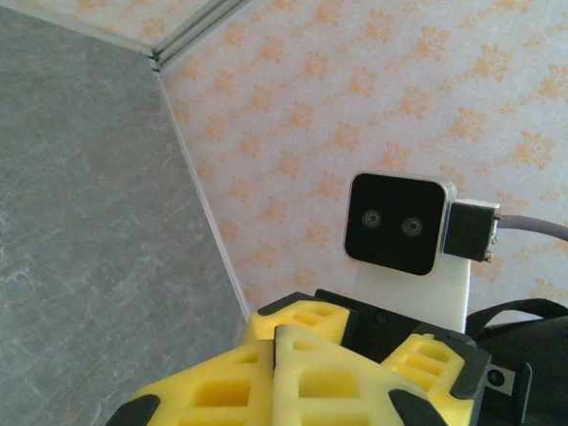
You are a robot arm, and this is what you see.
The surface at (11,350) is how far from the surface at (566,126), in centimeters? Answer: 74.6 cm
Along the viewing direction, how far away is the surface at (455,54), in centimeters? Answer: 59.3 cm
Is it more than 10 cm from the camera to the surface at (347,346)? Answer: Yes
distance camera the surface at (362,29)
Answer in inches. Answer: 25.4 in
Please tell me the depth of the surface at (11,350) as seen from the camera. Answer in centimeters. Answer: 37.2 cm
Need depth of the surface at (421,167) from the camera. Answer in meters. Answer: 0.635 m
